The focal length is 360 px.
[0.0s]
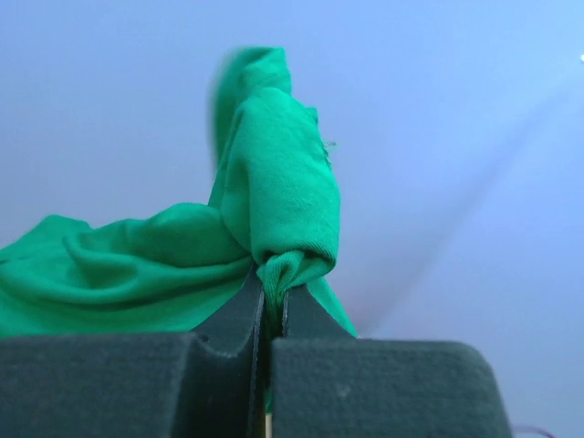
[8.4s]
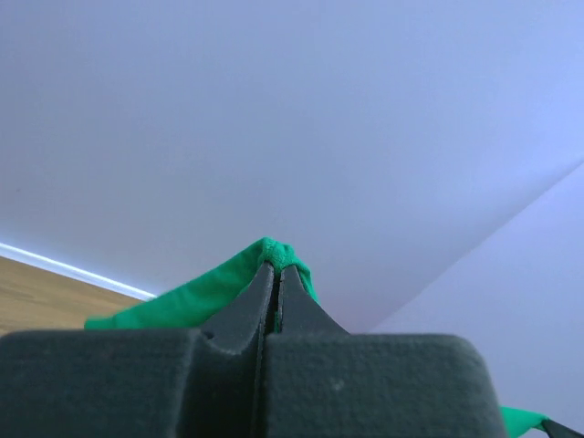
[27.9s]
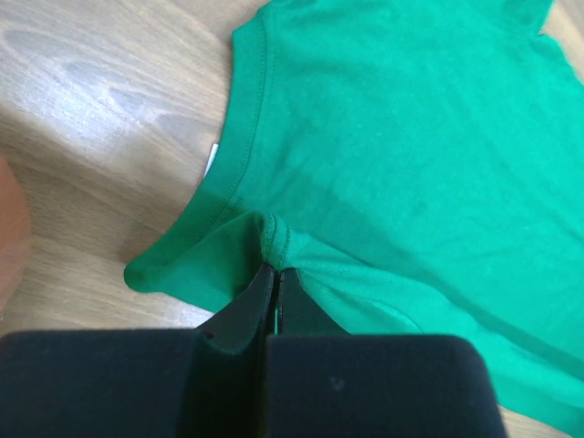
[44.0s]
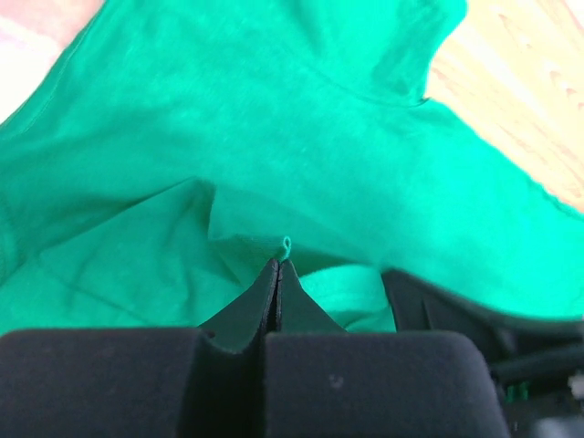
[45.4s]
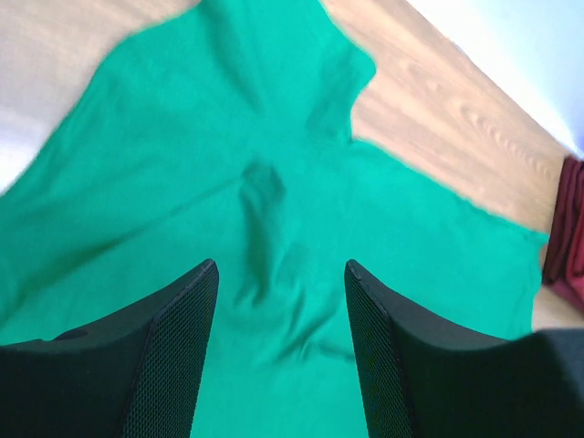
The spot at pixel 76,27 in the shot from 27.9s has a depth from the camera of 18.6 cm.
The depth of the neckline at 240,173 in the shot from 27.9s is 22.7 cm.
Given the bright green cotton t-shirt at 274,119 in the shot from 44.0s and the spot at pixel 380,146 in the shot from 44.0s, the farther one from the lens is the spot at pixel 380,146 in the shot from 44.0s.
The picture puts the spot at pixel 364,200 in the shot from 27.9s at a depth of 27.7 cm.
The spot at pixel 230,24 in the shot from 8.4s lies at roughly 54.0 cm from the camera.
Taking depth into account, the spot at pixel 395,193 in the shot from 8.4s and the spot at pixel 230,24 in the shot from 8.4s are 48.8 cm apart.
